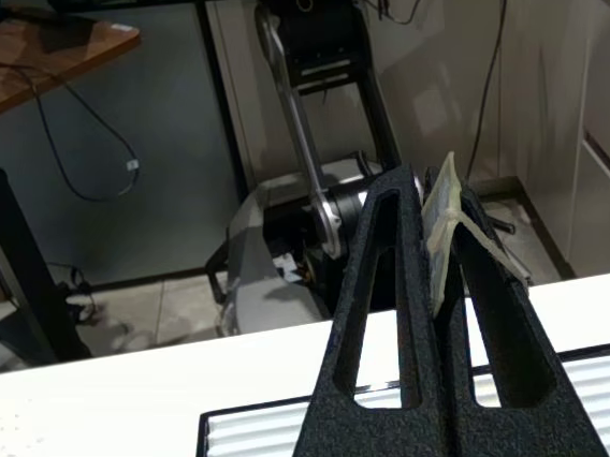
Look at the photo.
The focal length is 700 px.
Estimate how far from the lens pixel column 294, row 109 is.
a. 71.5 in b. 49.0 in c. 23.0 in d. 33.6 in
b
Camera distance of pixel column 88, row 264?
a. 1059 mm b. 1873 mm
b
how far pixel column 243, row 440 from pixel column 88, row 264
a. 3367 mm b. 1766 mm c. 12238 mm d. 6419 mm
b
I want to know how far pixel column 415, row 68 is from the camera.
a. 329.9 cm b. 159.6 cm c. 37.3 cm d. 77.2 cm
b
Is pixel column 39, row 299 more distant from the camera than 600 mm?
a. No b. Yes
b
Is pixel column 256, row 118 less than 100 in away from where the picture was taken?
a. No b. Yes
b
